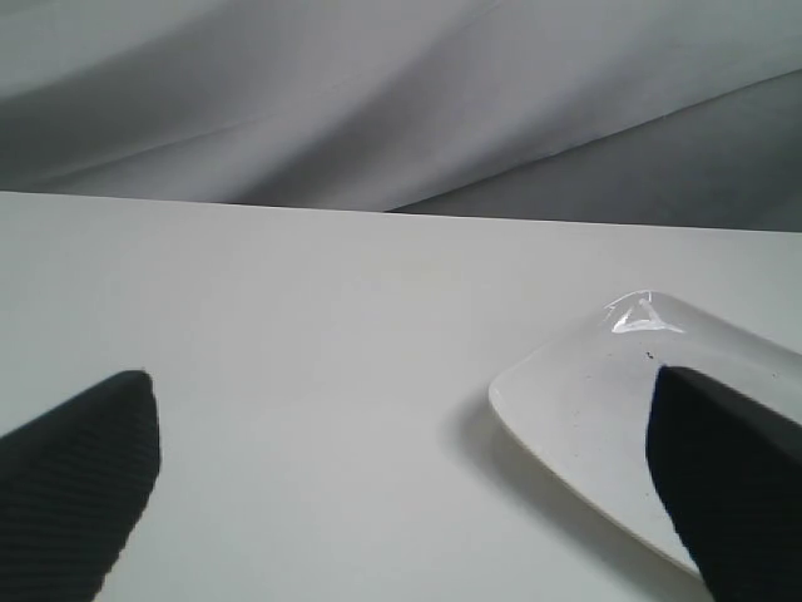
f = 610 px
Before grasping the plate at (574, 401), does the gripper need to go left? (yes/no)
no
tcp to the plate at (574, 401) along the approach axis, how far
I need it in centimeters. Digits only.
24.6
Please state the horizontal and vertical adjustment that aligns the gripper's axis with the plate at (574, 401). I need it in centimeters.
right: 11.2, then down: 14.7
